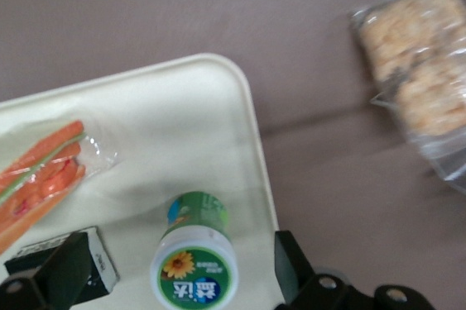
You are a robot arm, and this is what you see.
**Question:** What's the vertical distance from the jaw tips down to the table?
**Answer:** 11.6 centimetres

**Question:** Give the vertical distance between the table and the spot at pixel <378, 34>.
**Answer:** 2.6 centimetres

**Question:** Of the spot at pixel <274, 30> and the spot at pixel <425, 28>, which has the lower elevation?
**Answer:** The spot at pixel <274, 30>

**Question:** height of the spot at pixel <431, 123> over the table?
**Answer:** 5.5 centimetres

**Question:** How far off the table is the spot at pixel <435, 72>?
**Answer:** 4.8 centimetres

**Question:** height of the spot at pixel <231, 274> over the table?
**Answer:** 8.6 centimetres

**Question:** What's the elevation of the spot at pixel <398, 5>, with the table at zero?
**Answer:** 1.8 centimetres

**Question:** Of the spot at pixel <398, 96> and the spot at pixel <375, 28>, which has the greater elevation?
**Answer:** The spot at pixel <398, 96>

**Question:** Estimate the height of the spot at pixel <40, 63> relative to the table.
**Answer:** 0.0 centimetres

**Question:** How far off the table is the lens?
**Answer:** 25.9 centimetres

